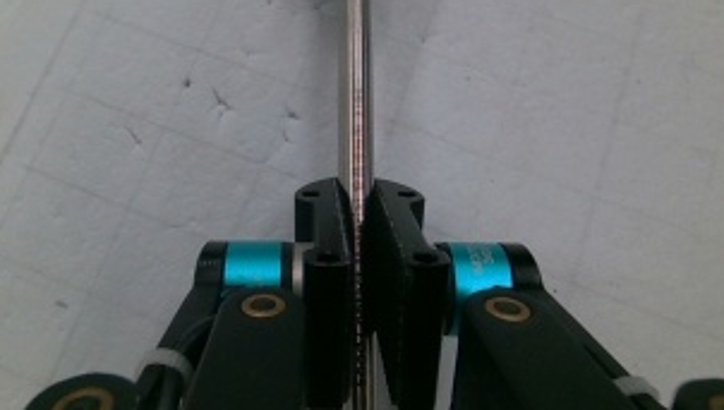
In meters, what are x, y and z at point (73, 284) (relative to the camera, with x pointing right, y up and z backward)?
(-0.061, -0.017, -0.104)

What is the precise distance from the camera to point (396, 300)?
77 mm

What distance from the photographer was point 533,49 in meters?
0.13

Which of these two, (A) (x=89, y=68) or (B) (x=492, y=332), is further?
(A) (x=89, y=68)

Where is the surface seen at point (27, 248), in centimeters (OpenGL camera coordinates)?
(-7.2, -0.9, -10.4)

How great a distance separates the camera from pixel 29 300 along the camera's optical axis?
102 millimetres

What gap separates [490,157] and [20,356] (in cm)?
10.9

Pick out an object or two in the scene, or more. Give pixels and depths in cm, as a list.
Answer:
- thin steel shaft [353,92]: 9.6 cm

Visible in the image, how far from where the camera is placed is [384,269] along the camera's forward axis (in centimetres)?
8.4

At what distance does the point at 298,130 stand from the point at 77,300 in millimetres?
60

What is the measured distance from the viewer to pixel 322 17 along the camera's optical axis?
12.3 cm

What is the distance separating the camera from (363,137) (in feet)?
0.31

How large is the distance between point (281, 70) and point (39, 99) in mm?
56

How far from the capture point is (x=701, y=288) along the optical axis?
12.2cm

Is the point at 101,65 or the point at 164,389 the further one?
the point at 101,65

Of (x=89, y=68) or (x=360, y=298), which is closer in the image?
(x=360, y=298)

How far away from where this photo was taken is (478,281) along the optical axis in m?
0.08
